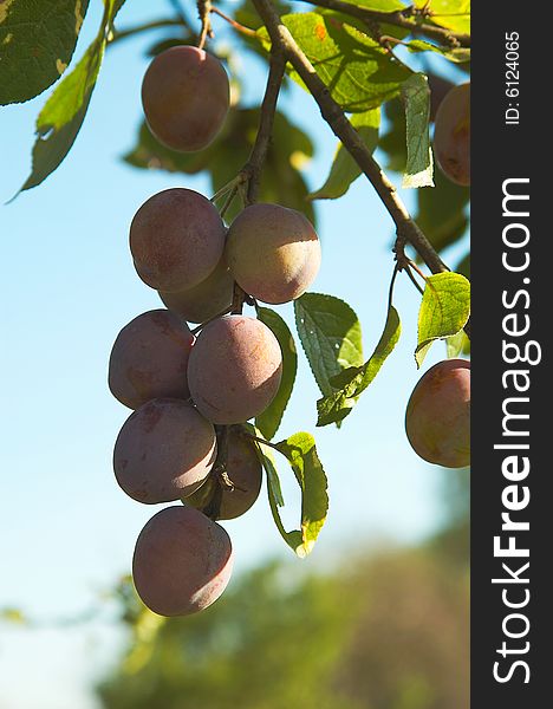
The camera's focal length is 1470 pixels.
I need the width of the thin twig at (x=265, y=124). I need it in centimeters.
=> 0.5 cm.
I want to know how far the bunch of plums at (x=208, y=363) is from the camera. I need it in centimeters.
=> 53.3 cm.
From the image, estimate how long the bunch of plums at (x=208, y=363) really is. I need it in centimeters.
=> 20.9 cm.
